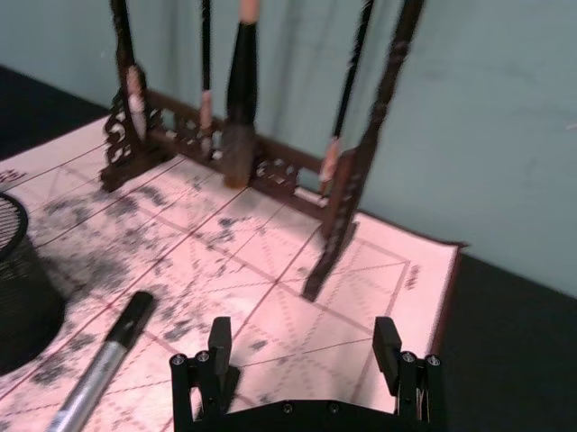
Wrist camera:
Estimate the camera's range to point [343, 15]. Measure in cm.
32.5
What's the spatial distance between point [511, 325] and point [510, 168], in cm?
14.3
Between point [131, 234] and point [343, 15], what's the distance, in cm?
28.7
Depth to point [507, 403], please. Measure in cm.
26.0
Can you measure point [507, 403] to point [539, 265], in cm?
16.5
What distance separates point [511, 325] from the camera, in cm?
31.4
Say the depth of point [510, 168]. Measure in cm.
32.8
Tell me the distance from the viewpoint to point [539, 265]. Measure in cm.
36.1
